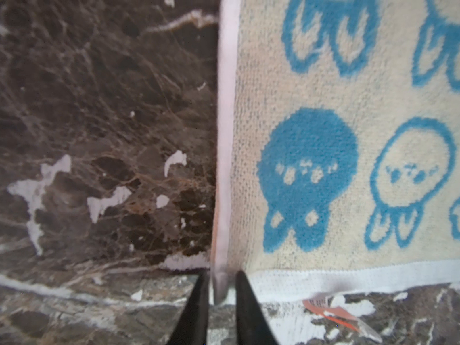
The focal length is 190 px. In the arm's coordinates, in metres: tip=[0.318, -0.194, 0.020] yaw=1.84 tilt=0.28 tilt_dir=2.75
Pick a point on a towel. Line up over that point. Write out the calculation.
Towel: at (361, 158)
Spot straight below the gripper: (219, 283)
Error right in the picture ≈ 0.067 m
Error up in the picture ≈ 0.056 m
Picture right, in the arm's axes = (cos(yaw), sin(yaw)) = (cos(1.84), sin(1.84)) = (-0.266, 0.964)
Picture up, in the arm's axes = (-sin(yaw), cos(yaw)) = (-0.964, -0.266)
Move = error right × picture right + error up × picture up = 0.067 × (-0.266, 0.964) + 0.056 × (-0.964, -0.266) = (-0.072, 0.050) m
New position = tip + move = (0.318, -0.194) + (-0.072, 0.050) = (0.246, -0.144) m
Length of the move = √((-0.072)² + 0.050²) = 0.088 m
Lined up before the move (within 0.02 m)? 0.088 ≥ 0.02, so no
